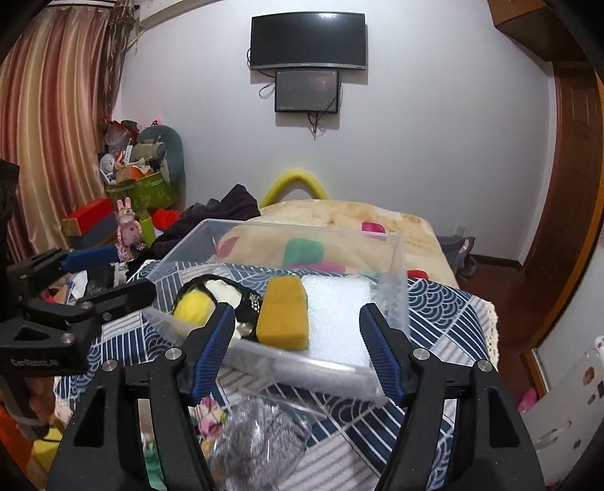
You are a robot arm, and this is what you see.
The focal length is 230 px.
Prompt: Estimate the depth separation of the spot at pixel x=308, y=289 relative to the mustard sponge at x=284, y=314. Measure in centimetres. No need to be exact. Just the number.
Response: 6

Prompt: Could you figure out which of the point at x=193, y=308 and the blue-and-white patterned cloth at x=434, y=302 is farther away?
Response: blue-and-white patterned cloth

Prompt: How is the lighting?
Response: Bright and fairly even indoors

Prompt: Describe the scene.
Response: A clear plastic bin holding a few soft-looking items sits on a patterned cloth, with black gripper jaws in front of it. Behind it are a cluttered corner with a curtain, two dark screens on a pale wall, and a brown door to the right.

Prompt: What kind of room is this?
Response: Bedroom

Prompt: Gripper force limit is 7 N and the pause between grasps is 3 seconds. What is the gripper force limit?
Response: 7 N

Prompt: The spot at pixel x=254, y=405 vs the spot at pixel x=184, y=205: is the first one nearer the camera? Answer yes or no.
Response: yes

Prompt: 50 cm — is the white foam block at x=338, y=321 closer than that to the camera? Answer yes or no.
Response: yes

